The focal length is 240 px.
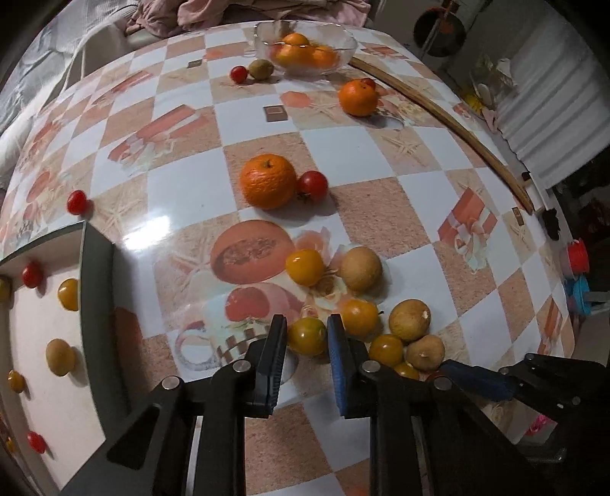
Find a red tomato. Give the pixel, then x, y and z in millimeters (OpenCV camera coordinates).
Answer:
(313, 185), at (4, -47, 144)

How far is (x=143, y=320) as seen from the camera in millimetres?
119

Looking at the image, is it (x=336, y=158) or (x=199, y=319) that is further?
(x=336, y=158)

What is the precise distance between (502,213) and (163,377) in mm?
349

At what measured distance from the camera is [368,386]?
72mm

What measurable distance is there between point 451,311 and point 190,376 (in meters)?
0.186

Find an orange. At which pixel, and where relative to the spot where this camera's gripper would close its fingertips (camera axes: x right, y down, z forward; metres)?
(269, 181), offset (-0.021, -0.080, -0.002)

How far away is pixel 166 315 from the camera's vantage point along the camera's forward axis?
0.123 metres

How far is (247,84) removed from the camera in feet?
0.634

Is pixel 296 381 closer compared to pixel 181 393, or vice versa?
pixel 181 393

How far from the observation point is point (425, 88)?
25.2 centimetres

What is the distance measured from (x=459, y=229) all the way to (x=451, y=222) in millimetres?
11

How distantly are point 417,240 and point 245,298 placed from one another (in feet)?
0.427

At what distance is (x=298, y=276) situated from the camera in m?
0.129

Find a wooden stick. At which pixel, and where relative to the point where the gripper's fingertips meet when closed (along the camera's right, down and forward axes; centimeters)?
[450, 122], offset (18.0, -20.7, 8.6)

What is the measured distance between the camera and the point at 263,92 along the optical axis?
19.1cm

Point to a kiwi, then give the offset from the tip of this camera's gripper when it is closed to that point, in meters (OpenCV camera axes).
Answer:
(261, 70), offset (-0.047, -0.234, 0.053)

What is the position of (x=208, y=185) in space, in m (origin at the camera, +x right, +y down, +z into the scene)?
(-0.071, -0.054, 0.152)

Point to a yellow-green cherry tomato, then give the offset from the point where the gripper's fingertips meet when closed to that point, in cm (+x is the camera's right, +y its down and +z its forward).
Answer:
(307,336), offset (0.0, 0.3, -1.7)

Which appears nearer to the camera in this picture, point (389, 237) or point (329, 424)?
point (329, 424)

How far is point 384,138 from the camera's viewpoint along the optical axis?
194 millimetres

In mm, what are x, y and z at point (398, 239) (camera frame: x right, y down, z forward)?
(67, -16, 162)

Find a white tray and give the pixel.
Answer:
(38, 324)
